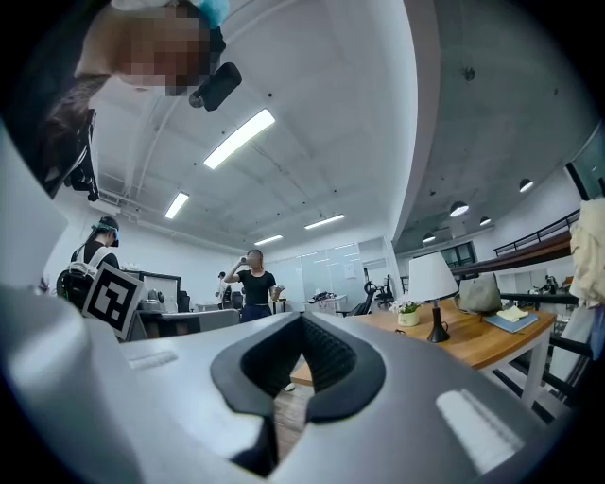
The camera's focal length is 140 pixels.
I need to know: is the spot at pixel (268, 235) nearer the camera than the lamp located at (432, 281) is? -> No.
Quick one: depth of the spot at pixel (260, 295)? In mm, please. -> ~1556mm.
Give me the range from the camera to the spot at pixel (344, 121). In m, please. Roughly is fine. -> ~2.08m.
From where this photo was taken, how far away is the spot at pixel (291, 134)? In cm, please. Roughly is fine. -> ~233cm.
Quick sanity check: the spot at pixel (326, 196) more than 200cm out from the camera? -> Yes.
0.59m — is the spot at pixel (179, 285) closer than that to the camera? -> No.
